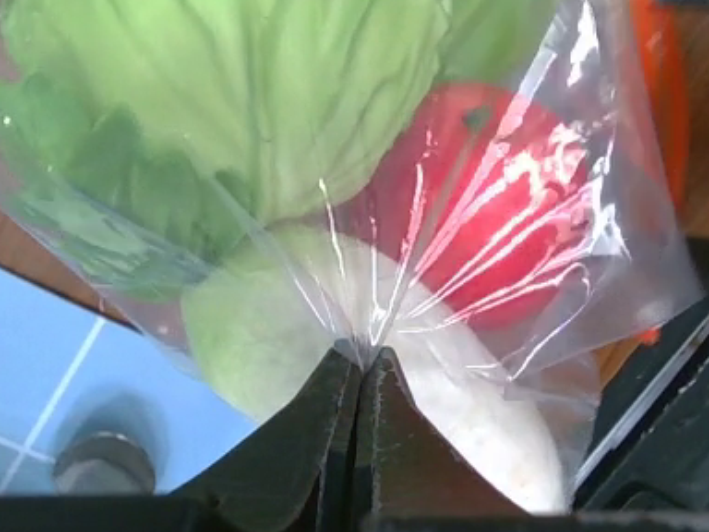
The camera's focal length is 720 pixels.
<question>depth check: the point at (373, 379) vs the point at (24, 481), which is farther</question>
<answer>point at (24, 481)</answer>
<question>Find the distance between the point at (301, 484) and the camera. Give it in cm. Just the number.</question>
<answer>8.2</answer>
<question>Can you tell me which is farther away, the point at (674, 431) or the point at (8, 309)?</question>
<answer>point at (674, 431)</answer>
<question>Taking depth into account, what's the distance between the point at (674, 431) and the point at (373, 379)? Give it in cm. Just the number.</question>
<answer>29.6</answer>
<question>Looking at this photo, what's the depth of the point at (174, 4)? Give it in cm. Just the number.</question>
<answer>15.0</answer>
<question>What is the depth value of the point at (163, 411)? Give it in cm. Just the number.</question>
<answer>31.5</answer>
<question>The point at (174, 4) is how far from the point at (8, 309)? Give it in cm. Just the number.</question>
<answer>18.7</answer>
